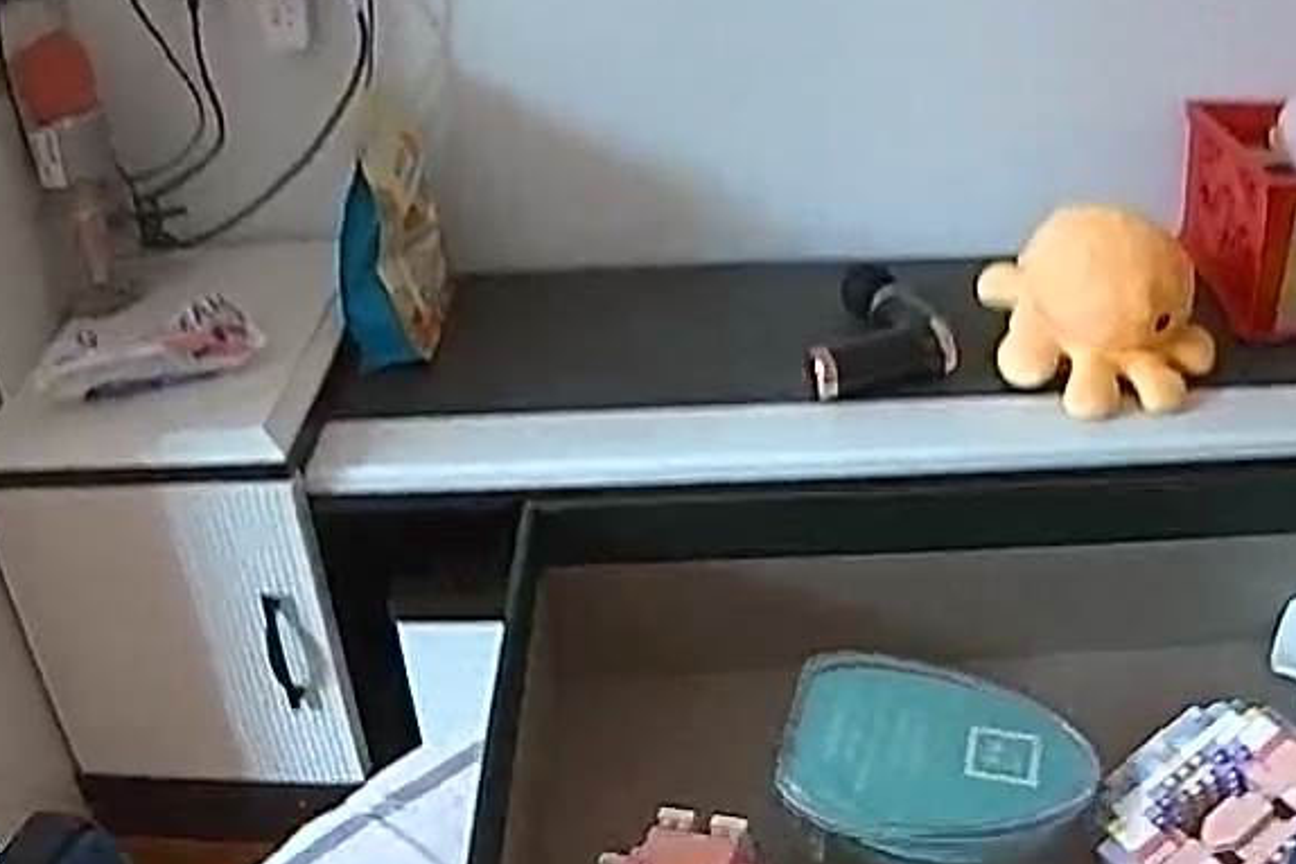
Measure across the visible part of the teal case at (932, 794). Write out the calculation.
Physical size ≈ 6.8 cm
Edge pixels: (774, 766), (1090, 822)
Size in the image = √((1090 - 774)² + (822 - 766)²) = 321 px
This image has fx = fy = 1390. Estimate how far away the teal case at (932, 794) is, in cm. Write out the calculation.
Depth = focal length × physical size / size in the image = 1390 × 6.8 / 321 = 29.4 cm
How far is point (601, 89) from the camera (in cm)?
126.9
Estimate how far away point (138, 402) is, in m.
1.070
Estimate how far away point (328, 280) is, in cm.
120.7
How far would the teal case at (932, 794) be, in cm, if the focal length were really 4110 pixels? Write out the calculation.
Depth = focal length × physical size / size in the image = 4110 × 6.8 / 321 = 87.1 cm
